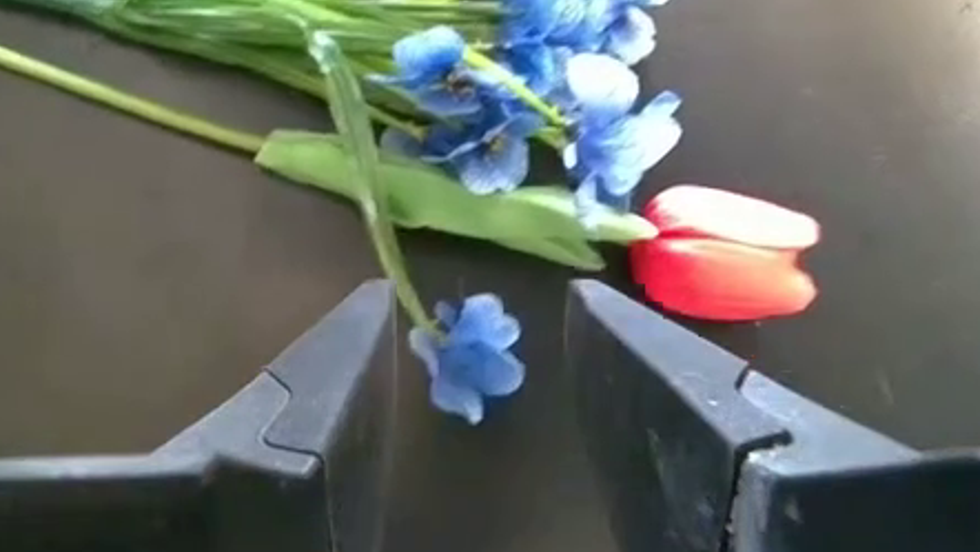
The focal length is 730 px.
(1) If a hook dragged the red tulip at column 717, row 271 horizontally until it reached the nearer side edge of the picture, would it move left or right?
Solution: Right.
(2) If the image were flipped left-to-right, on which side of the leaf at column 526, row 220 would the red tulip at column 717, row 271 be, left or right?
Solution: Left.
